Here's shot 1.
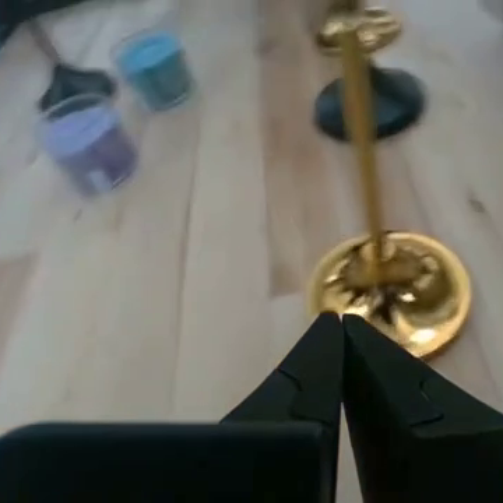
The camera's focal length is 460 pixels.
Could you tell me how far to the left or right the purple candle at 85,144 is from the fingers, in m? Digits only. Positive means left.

0.138

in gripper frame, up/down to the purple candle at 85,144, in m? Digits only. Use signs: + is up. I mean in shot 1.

0.022

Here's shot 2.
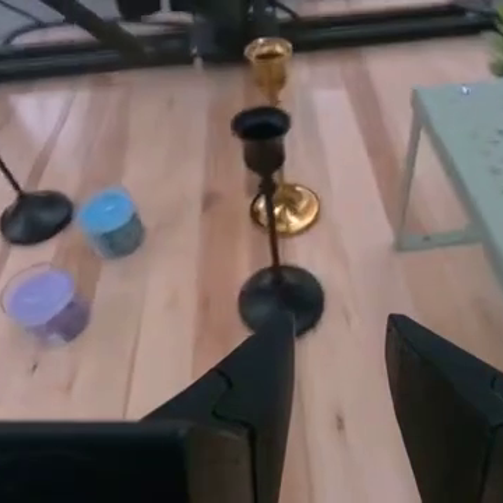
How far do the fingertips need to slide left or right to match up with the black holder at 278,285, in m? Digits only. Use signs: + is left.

0.027

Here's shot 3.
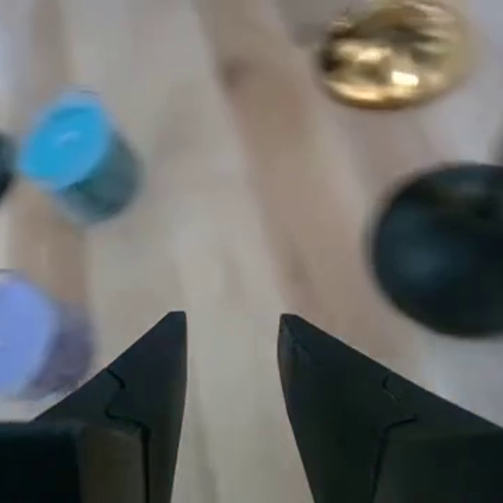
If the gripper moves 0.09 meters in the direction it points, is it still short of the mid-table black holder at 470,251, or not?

no

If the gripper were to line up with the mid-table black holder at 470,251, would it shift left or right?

right

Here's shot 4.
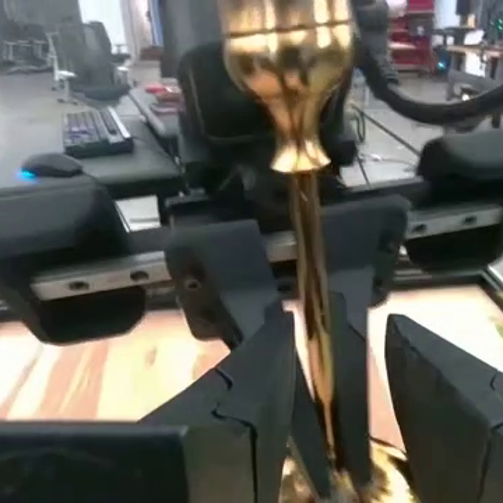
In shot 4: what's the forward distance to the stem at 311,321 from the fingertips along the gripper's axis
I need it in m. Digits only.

0.010

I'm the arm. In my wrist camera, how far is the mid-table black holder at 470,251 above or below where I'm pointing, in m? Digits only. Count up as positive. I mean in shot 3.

0.002

